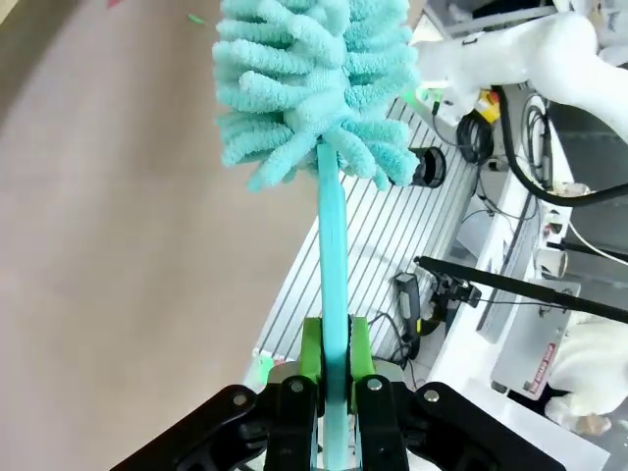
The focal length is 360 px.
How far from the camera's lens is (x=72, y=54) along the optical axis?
273mm

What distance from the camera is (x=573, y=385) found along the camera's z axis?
1.211 m

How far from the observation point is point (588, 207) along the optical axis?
207.4 cm

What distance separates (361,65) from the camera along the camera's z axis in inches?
4.98

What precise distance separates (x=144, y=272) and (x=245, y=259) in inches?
4.90

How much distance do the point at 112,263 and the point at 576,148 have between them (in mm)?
3206

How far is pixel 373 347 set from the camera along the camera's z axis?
0.794 metres

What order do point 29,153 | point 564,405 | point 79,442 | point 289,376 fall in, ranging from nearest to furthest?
point 289,376 < point 29,153 < point 79,442 < point 564,405

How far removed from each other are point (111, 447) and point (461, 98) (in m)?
0.897

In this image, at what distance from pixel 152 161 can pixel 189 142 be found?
0.153 feet

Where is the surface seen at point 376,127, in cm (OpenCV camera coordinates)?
(2.4, -4.4, 13.3)

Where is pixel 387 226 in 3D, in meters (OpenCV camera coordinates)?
(0.155, -0.031, 0.754)

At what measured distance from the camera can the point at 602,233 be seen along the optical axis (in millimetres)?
1918

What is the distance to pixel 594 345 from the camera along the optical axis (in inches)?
48.10

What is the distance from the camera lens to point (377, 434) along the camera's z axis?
0.265ft

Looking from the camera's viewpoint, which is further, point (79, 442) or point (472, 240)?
point (472, 240)

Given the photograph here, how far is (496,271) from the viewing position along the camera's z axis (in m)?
0.847

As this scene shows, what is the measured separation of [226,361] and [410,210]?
0.530 m

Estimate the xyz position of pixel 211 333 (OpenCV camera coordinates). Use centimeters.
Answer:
(-12.9, 11.6, 42.3)

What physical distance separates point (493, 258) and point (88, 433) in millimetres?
914

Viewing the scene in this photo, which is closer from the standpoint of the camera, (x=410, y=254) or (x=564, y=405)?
(x=410, y=254)

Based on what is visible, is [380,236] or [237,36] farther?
[380,236]

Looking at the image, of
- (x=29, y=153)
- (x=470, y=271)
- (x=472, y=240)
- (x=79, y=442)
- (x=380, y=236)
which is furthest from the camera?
(x=472, y=240)
